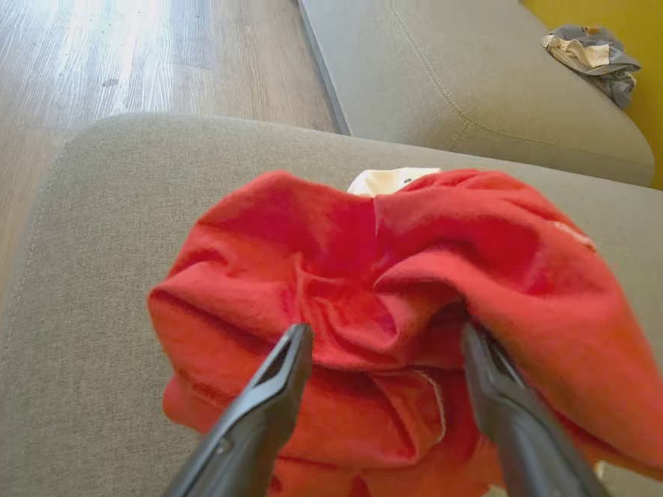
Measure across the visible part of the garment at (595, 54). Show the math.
Real size ≈ 18.1 cm
Endpoints: (559, 27), (635, 85)
Size in the image = sqrt((635 - 559)^2 + (85 - 27)^2) = 96 px
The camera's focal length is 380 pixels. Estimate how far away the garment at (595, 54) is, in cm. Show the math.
Distance = focal length * real size / size in the image = 380 * 18.1 / 96 = 71.6 cm
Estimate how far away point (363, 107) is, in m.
0.72
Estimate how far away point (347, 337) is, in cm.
11.5
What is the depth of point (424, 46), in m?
0.59
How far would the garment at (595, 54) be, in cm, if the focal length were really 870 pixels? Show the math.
Distance = focal length * real size / size in the image = 870 * 18.1 / 96 = 164.0 cm
